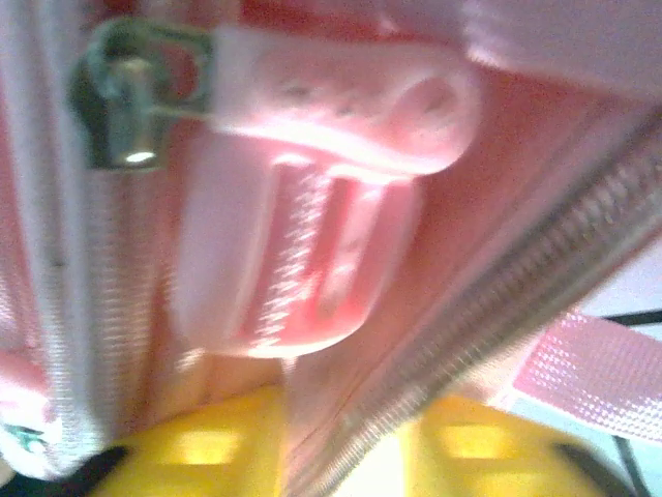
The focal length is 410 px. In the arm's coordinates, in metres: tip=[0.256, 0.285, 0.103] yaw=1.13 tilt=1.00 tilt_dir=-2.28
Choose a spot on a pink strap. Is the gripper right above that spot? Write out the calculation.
Pink strap: at (592, 368)
Going straight down, the gripper lands at: (339, 403)
Gap right in the picture ≈ 0.019 m
Gap up in the picture ≈ -0.008 m, ignoring height (the point only appears above the landing spot because of the viewpoint)
Picture right, in the arm's axes = (cos(yaw), sin(yaw)) = (cos(1.13), sin(1.13)) = (0.427, 0.904)
Picture up, in the arm's axes = (-sin(yaw), cos(yaw)) = (-0.904, 0.427)
Move = gap right × picture right + gap up × picture up = 0.019 × (0.427, 0.904) + (-0.008) × (-0.904, 0.427) = (0.015, 0.014) m
Target = tip + move = (0.256, 0.285) + (0.015, 0.014) = (0.271, 0.299) m
Distance to move = √(0.015² + 0.014²) = 0.021 m
Lined up (within 0.02 m)? 0.021 ≥ 0.02, so no
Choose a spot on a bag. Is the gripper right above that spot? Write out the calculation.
Bag: at (90, 313)
Going straight down, the gripper lands at: (339, 403)
Gap right in the picture ≈ -0.016 m
Gap up in the picture ≈ 0.028 m
Picture right, in the arm's axes = (cos(yaw), sin(yaw)) = (cos(1.13), sin(1.13)) = (0.427, 0.904)
Picture up, in the arm's axes = (-sin(yaw), cos(yaw)) = (-0.904, 0.427)
Move = gap right × picture right + gap up × picture up = -0.016 × (0.427, 0.904) + 0.028 × (-0.904, 0.427) = (-0.032, -0.003) m
Target = tip + move = (0.256, 0.285) + (-0.032, -0.003) = (0.224, 0.282) m
Distance to move = √((-0.032)² + (-0.003)²) = 0.032 m
Lined up (within 0.02 m)? 0.032 ≥ 0.02, so no
